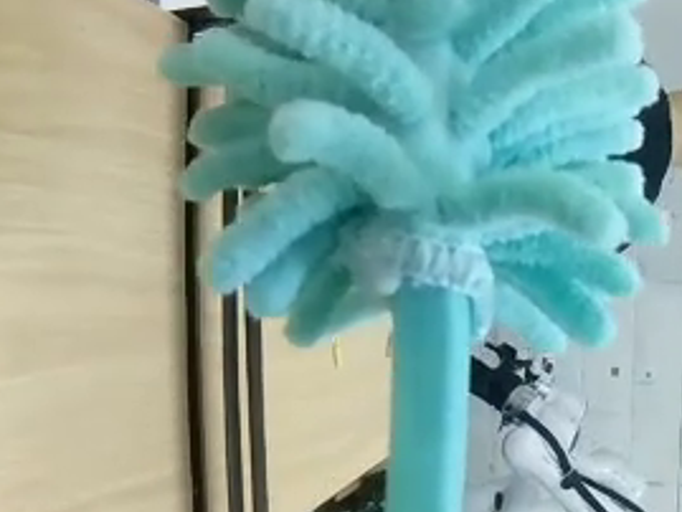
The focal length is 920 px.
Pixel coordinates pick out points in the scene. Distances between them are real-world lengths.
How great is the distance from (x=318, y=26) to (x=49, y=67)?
14.2cm

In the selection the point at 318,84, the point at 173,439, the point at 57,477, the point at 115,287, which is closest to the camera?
the point at 318,84

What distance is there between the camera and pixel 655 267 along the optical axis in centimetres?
322.1

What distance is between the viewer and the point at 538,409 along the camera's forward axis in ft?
6.344

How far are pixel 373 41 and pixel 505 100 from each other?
0.062 feet

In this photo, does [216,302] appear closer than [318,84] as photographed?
No

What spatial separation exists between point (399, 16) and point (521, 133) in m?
0.023

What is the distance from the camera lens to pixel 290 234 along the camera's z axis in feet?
0.381

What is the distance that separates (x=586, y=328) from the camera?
13.2cm

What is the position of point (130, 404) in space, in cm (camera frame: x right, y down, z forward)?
(-6.4, 4.3, 27.1)

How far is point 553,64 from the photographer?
0.121 metres

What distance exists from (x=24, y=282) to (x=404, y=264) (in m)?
0.138

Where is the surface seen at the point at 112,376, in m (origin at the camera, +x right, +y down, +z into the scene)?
(-0.067, 0.034, 0.262)

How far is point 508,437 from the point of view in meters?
1.929

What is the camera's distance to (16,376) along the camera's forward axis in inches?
8.61

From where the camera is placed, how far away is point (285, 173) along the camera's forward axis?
120 mm

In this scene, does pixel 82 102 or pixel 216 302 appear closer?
pixel 82 102

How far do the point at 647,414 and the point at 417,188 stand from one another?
3.355 meters

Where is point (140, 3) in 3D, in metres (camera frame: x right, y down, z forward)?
(-0.063, -0.080, 0.278)

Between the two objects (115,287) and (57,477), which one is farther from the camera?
(115,287)

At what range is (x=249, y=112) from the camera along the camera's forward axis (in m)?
0.123

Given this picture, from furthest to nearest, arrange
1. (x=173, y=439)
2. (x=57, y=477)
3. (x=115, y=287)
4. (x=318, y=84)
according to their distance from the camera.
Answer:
(x=173, y=439) → (x=115, y=287) → (x=57, y=477) → (x=318, y=84)
